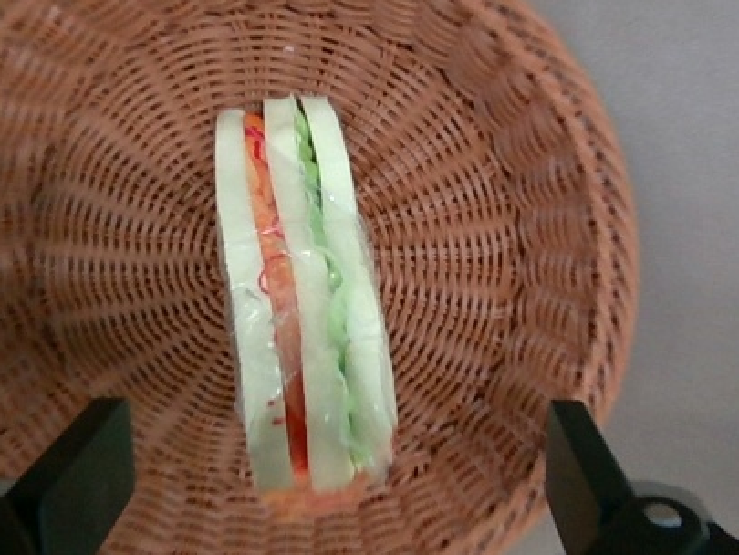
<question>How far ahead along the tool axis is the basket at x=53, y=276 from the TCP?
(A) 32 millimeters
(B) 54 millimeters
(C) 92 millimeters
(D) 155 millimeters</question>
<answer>D</answer>
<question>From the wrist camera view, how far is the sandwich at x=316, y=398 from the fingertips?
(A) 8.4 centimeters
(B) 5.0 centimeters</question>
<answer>B</answer>
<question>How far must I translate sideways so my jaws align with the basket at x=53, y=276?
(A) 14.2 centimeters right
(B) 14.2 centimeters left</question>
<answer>B</answer>
